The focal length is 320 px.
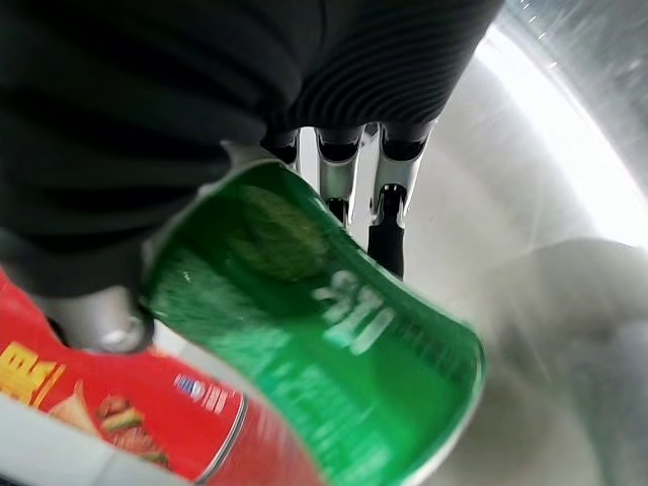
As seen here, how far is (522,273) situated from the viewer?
0.632ft

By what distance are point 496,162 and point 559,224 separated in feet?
0.184

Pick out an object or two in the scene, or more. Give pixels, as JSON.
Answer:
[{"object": "can", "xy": [313, 333]}]

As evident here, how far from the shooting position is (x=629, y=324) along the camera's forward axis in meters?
0.158

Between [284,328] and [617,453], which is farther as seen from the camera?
[617,453]

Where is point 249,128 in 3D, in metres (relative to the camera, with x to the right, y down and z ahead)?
(-0.012, -0.027, 0.066)

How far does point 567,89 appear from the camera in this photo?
198mm

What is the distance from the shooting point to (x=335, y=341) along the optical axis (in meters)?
0.067

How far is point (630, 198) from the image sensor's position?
0.171 meters

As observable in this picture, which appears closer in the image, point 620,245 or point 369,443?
point 369,443

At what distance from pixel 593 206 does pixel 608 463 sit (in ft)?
0.431

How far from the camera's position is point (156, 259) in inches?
2.60

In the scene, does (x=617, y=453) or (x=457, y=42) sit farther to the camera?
(x=617, y=453)

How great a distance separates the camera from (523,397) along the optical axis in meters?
0.172

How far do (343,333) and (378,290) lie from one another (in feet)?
0.042

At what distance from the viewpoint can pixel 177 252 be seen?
0.213 ft

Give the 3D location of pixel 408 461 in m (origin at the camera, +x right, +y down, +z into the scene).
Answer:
(0.020, 0.040, 0.064)

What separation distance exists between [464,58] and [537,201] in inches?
6.48
